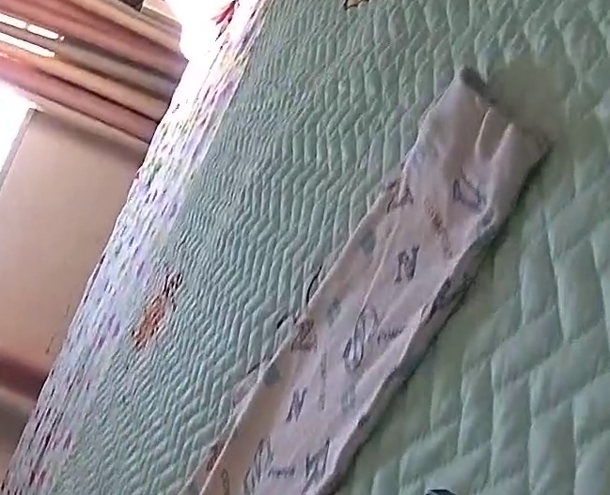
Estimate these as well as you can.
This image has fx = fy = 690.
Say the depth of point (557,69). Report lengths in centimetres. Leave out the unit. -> 21.9
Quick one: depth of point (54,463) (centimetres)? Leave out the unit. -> 91.8
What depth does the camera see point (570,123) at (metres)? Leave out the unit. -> 0.202
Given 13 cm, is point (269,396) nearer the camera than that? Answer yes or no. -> No.
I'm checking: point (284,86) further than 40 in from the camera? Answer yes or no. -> No.
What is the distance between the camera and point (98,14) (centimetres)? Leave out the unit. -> 223.0
